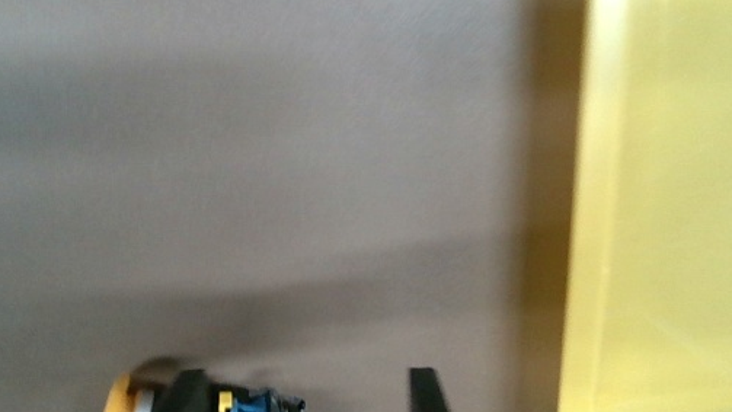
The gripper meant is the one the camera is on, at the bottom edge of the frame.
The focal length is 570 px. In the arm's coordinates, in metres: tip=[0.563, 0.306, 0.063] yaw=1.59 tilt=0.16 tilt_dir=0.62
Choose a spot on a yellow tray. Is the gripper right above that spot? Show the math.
Yellow tray: pixel (684, 382)
Spot straight below the gripper: (300, 297)
Offset right in the image ≈ 0.176 m
Offset up in the image ≈ -0.054 m
Image right, in the arm's axes = (cos(yaw), sin(yaw)) = (cos(1.59), sin(1.59)) = (-0.019, 1.000)
Image up, in the arm's axes = (-sin(yaw), cos(yaw)) = (-1.000, -0.019)
Move = offset right × image right + offset up × image up = 0.176 × (-0.019, 1.000) + (-0.054) × (-1.000, -0.019) = (0.051, 0.177) m
Goal = tip + move = (0.563, 0.306) + (0.051, 0.177) = (0.614, 0.483) m
Distance to move = √(0.051² + 0.177²) = 0.184 m
Lined up (within 0.02 m)? 0.184 ≥ 0.02, so no
